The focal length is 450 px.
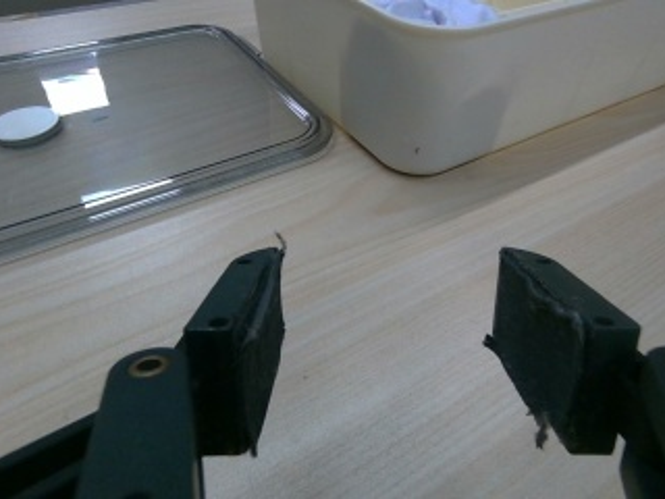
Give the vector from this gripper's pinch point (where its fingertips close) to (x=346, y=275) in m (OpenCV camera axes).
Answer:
(-0.009, 0.003, 0.070)

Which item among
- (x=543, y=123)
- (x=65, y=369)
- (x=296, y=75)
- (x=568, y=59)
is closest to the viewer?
(x=65, y=369)

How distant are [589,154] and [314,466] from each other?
222 mm

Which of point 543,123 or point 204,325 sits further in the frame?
point 543,123

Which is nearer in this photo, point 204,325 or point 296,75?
point 204,325

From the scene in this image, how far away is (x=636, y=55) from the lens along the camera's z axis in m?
0.246

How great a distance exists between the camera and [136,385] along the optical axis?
0.214 feet

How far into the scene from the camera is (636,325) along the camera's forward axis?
6.6 cm

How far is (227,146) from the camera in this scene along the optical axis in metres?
0.249

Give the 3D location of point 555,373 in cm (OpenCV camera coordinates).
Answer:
(3.8, 2.1, 7.5)

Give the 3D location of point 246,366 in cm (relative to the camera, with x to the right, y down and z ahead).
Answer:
(-1.4, 1.9, 7.4)

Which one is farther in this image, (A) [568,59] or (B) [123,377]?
(A) [568,59]

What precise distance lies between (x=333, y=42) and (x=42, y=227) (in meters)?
0.159

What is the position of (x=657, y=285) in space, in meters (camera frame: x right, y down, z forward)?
(0.135, 0.015, 0.180)

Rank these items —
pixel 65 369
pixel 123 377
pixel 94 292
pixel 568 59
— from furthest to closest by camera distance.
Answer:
pixel 568 59
pixel 94 292
pixel 65 369
pixel 123 377

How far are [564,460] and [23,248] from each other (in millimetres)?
216

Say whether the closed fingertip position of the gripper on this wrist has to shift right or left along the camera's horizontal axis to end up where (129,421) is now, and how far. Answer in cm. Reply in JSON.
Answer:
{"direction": "left", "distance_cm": 4.1}

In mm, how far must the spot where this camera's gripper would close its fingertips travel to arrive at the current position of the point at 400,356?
54

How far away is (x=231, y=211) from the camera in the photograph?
0.210m

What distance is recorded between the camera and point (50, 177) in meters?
0.229

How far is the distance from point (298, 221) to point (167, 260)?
58 mm

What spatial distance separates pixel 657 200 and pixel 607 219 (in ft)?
0.117

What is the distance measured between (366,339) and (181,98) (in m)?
0.207

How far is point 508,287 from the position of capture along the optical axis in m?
0.094

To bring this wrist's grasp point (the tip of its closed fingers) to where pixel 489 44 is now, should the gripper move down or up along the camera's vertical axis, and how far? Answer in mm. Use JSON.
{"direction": "up", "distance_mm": 90}

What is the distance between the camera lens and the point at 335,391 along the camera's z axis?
148 millimetres

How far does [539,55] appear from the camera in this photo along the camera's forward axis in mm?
200
